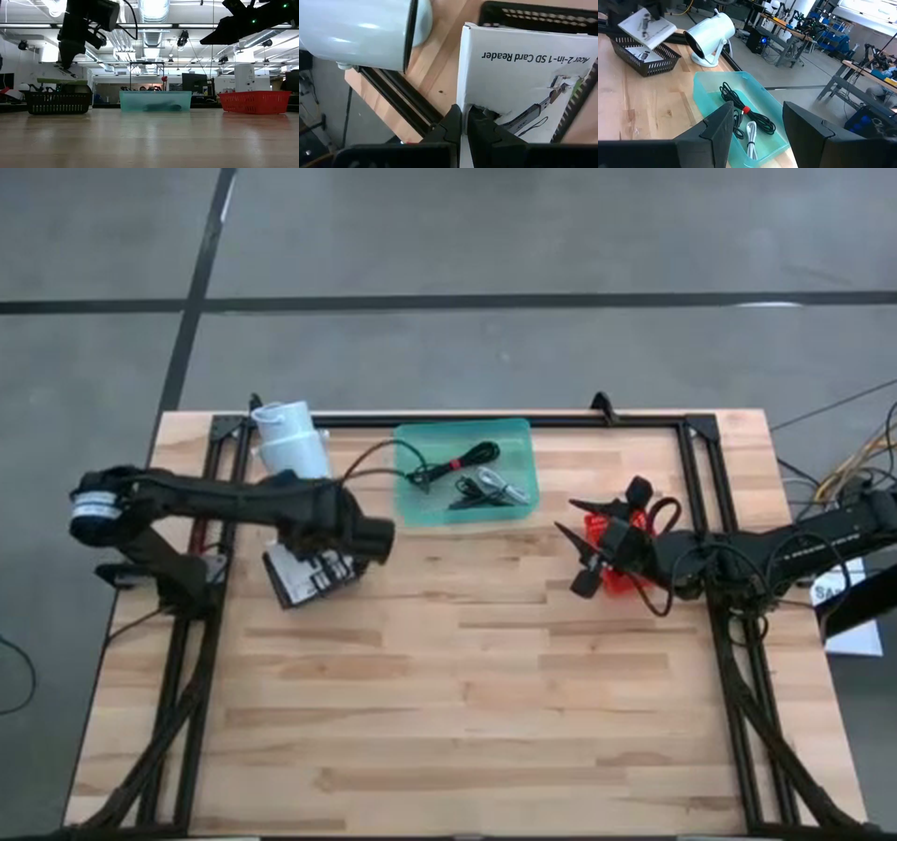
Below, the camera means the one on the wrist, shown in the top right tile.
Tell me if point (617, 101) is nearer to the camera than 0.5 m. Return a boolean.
true

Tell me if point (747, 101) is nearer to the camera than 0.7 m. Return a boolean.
true

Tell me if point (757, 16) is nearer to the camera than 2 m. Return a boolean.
false

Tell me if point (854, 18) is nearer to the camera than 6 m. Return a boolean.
true

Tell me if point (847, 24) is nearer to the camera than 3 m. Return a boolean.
false

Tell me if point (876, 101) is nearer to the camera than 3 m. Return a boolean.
true

